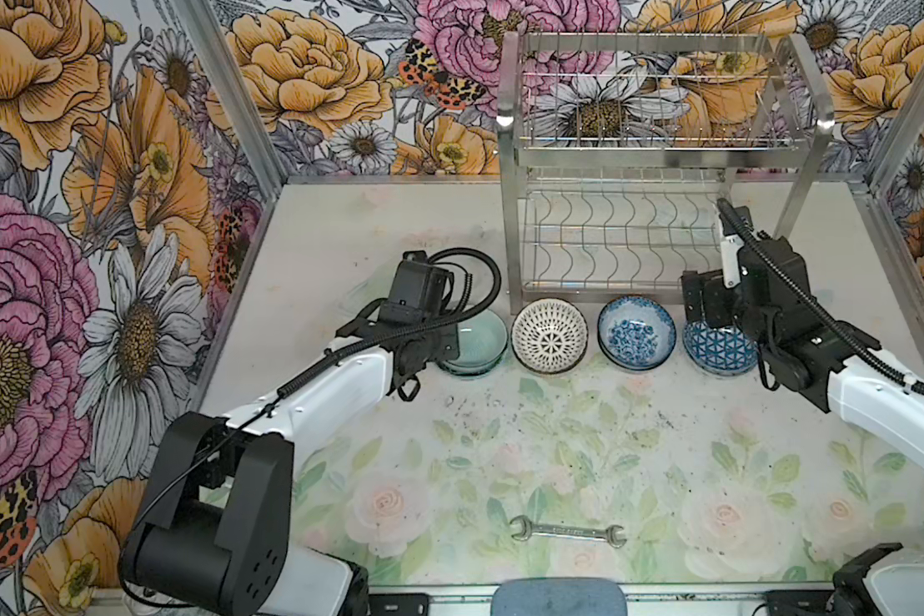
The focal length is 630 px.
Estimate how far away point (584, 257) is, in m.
1.075
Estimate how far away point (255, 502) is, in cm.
43.8
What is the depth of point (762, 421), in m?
0.923
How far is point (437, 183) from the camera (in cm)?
123.9
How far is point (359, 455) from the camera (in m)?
0.885
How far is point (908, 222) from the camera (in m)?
1.201
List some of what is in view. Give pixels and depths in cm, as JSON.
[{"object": "white maroon triangle bowl", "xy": [549, 336], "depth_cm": 97.4}, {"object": "blue floral porcelain bowl", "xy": [637, 332], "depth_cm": 98.0}, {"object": "steel open-end wrench", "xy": [526, 527], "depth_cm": 82.1}, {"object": "blue grey oval sponge", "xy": [521, 610], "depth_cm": 74.0}]
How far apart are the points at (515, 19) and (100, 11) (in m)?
0.553
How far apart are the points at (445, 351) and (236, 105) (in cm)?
60.4
